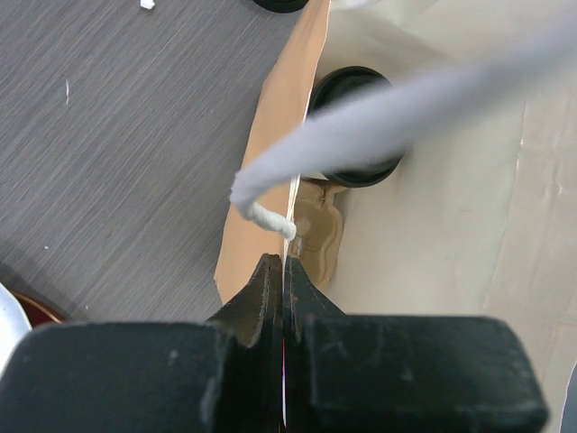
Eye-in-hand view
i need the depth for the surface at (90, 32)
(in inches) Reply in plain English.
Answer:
From the viewpoint of this photo, the surface at (90, 32) is 14.2in away.
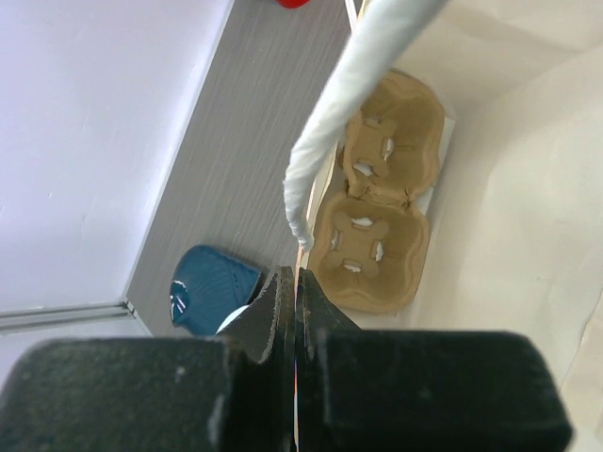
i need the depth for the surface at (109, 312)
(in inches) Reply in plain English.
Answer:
From the viewpoint of this photo, the surface at (109, 312) is 30.9in away.
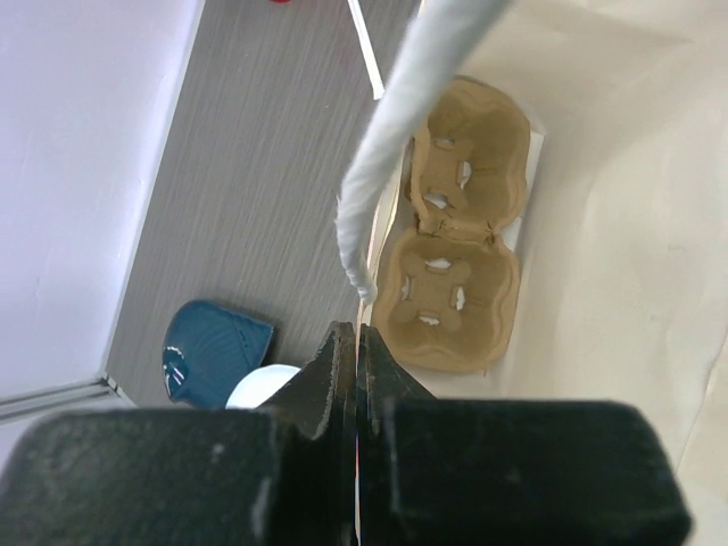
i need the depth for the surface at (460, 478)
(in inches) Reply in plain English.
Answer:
From the viewpoint of this photo, the surface at (460, 478) is 1.2in away.
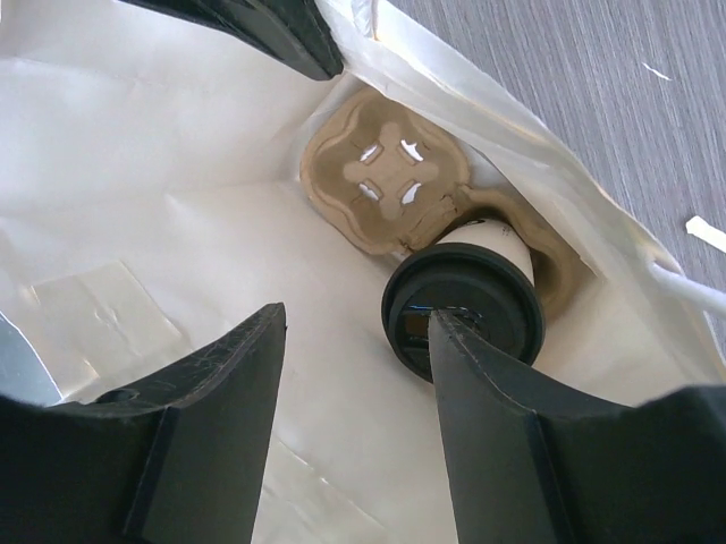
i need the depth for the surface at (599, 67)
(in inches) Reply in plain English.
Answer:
From the viewpoint of this photo, the surface at (599, 67) is 13.5in away.
